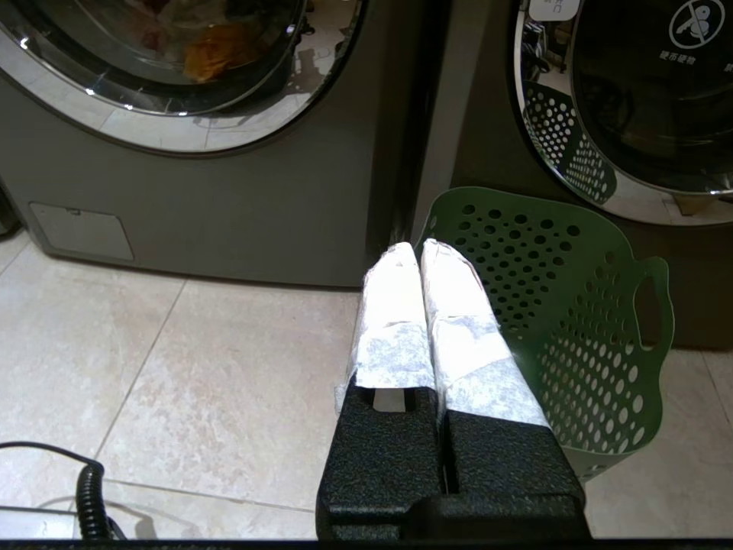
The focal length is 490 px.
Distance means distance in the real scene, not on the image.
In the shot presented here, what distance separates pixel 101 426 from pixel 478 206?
25.18 inches

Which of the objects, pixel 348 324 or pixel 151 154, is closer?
pixel 151 154

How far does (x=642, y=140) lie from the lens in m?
0.620

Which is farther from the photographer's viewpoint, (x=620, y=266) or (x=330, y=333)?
(x=330, y=333)

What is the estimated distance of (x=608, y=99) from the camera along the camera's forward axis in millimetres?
588

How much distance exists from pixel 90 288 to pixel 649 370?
0.898 m

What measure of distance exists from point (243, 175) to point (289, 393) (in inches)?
13.68

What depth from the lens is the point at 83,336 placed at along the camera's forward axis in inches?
33.10

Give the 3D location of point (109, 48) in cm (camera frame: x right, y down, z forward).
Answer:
(-33.0, -29.1, 64.2)

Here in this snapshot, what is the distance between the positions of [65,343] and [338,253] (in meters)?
0.476

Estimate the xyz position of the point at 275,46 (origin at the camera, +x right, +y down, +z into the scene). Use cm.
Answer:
(-11.4, -28.6, 62.4)

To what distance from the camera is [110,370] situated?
0.799 m

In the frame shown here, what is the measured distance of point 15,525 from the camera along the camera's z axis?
0.418 metres

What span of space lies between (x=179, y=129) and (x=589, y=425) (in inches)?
26.54

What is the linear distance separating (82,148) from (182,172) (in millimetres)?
146

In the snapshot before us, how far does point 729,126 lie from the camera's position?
0.593m

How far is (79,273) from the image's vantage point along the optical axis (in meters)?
0.931

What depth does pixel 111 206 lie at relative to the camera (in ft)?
2.696

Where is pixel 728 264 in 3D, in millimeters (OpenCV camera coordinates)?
(557, -16, 744)

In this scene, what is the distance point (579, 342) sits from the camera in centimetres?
70.9
